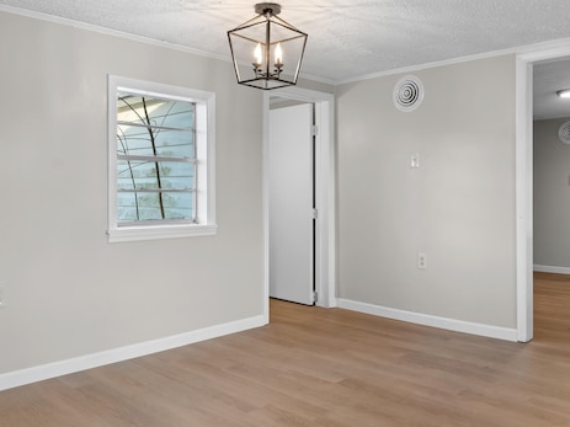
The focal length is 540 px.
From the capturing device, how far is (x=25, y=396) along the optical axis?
314 cm

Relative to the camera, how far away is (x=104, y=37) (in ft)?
12.1

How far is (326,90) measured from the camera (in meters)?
5.31

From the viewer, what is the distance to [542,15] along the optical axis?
334cm

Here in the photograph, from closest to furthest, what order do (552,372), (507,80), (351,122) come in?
1. (552,372)
2. (507,80)
3. (351,122)

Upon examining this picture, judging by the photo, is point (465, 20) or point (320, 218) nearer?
point (465, 20)

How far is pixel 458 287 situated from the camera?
450 centimetres

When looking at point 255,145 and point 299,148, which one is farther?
point 299,148

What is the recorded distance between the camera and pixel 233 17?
3408 mm

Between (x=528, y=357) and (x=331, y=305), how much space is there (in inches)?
82.5

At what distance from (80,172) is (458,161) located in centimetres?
292

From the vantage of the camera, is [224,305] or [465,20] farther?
[224,305]

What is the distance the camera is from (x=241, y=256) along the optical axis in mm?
4548

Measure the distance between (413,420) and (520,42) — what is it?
9.28 feet

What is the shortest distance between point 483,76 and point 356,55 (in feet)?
3.38

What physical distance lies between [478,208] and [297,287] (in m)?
2.13

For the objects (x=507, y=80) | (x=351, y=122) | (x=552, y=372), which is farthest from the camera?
(x=351, y=122)

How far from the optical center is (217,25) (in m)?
3.56

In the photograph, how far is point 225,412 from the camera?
9.36 ft

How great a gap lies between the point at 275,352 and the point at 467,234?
6.12 feet

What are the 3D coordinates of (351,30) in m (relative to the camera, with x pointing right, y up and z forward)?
(0.45, 1.24, 3.68)

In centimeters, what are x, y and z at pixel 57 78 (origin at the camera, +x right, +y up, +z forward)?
(-143, 85, 349)

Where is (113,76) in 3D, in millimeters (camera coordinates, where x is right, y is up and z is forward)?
(-1151, 921, 3730)
